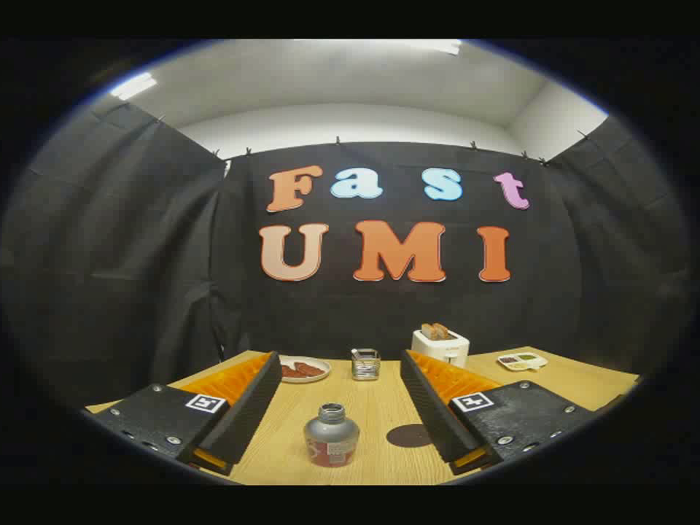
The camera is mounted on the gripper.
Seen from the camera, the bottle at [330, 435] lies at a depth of 248mm.
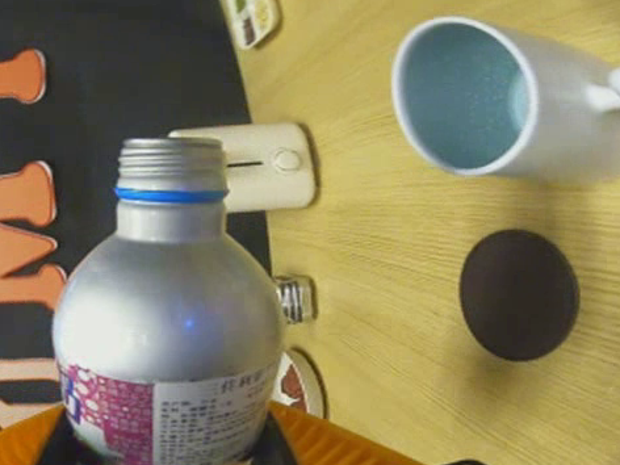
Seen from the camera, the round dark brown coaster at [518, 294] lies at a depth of 206mm.
